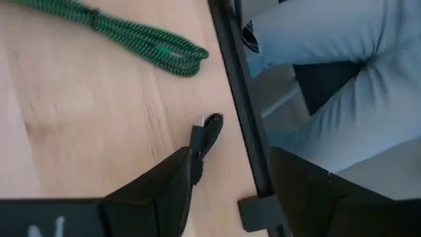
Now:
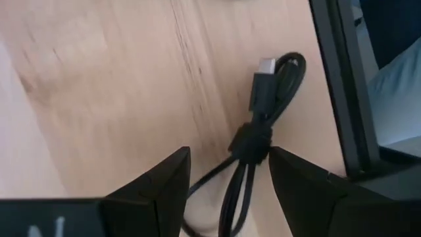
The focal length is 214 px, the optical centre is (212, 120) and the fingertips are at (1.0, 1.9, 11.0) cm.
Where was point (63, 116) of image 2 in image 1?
[53, 152]
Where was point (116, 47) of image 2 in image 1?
[101, 105]
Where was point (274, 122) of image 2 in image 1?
[204, 157]
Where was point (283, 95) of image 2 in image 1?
[209, 140]
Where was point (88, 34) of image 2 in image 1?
[81, 95]
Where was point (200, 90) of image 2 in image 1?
[157, 136]
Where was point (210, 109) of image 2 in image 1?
[164, 148]
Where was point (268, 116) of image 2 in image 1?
[200, 153]
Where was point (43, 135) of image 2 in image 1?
[34, 166]
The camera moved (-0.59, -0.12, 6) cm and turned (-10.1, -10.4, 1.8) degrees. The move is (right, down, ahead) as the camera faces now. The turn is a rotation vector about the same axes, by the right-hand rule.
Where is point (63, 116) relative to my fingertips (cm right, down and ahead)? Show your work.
In image 1: (53, 152)
Lens distortion: small
Corrected for the turn = (53, 152) rotated by (10.1, 10.4, -1.8) degrees = (108, 116)
Disparity in x = 108 - 63 = 45 px
Pixels from centre = 108 - 212 = -104 px
Depth = (focal length * move right - pixels from centre * move ahead) / disparity = (214 * (-0.59) - (-104) * 6) / 45 = (-126.26 - (-624)) / 45 = 497.74 / 45 = 11.1 cm
Right of the camera = (x - centre x) * depth / focal length = (63 - 212) * 11.1 / 214 = -7.7 cm
Down from the camera = (y - centre y) * depth / focal length = (116 - 120) * 11.1 / 214 = -0.2 cm
From the fingertips = (right, down, depth) - fingertips = (-7.7, -0.2, 11.1) - (1.0, 1.9, 11.0) = (-8.7, -2.1, 0.1) cm
Is that point where the fingertips would close? no
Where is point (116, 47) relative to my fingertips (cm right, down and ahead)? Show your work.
In image 1: (101, 105)
Lens distortion: small
Corrected for the turn = (101, 105) rotated by (10.1, 10.4, -1.8) degrees = (143, 71)
Disparity in x = 143 - 116 = 27 px
Pixels from centre = 143 - 212 = -69 px
Depth = (focal length * move right - pixels from centre * move ahead) / disparity = (214 * (-0.59) - (-69) * 6) / 27 = (-126.26 - (-414)) / 27 = 287.74 / 27 = 10.7 cm
Right of the camera = (x - centre x) * depth / focal length = (116 - 212) * 10.7 / 214 = -4.8 cm
Down from the camera = (y - centre y) * depth / focal length = (47 - 120) * 10.7 / 214 = -3.6 cm
From the fingertips = (right, down, depth) - fingertips = (-4.8, -3.6, 10.7) - (1.0, 1.9, 11.0) = (-5.8, -5.5, -0.3) cm
Is that point where the fingertips would close? no
